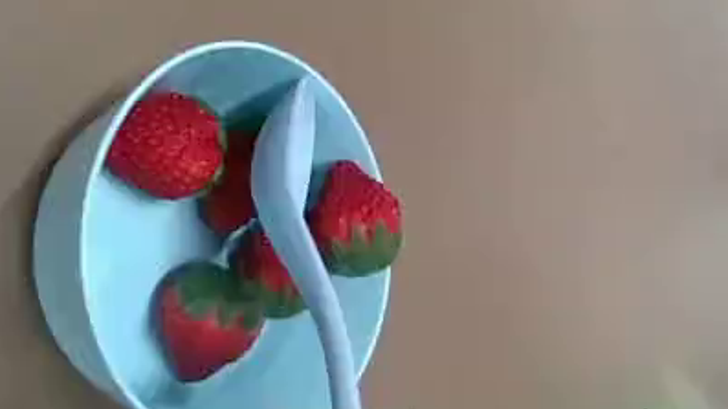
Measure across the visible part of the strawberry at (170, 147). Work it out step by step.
True size ≈ 3.0 cm
Opposite edges: (149, 191), (195, 99)
Size in pixels = √((195 - 149)² + (191 - 99)²) = 103 px
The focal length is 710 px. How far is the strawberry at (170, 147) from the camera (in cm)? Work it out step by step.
Depth = focal length · true size / size in pixels = 710 · 3.0 / 103 = 20.7 cm
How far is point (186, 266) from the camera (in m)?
0.224
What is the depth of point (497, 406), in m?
0.408
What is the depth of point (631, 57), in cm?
52.8
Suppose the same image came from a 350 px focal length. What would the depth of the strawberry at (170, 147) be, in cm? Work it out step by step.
Depth = focal length · true size / size in pixels = 350 · 3.0 / 103 = 10.2 cm
